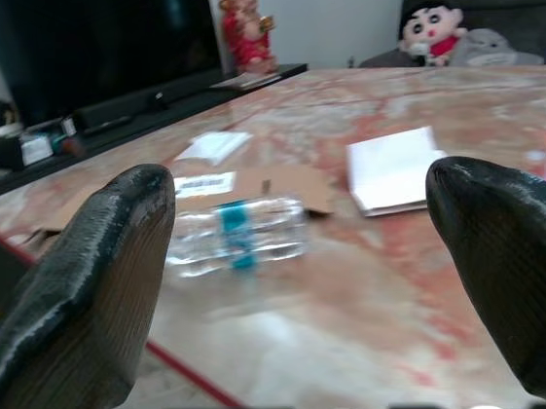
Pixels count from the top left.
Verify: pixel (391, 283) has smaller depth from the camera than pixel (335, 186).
yes
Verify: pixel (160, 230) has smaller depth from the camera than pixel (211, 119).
yes
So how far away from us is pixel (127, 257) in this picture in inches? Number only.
2.6
